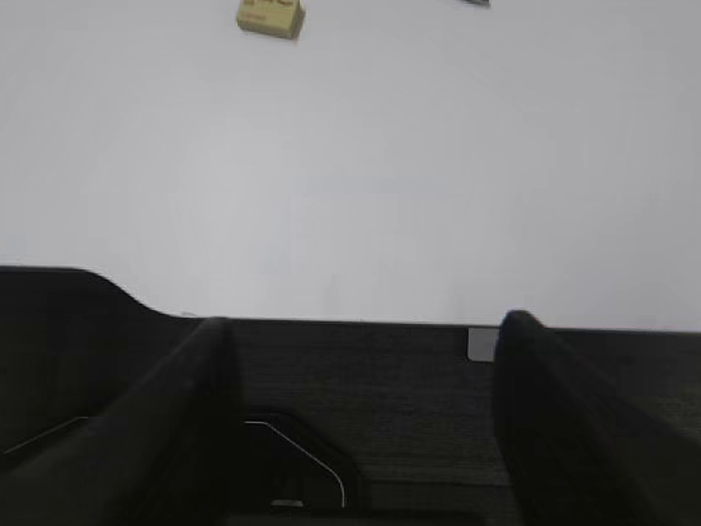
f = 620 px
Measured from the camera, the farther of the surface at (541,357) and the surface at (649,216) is the surface at (649,216).
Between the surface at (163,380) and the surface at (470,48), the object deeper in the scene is the surface at (470,48).
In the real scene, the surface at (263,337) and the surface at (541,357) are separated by 963 mm, point to point.
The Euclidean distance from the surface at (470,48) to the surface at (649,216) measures 133 mm.
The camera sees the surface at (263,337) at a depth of 1040 mm.
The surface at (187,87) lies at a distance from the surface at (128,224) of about 84 mm.
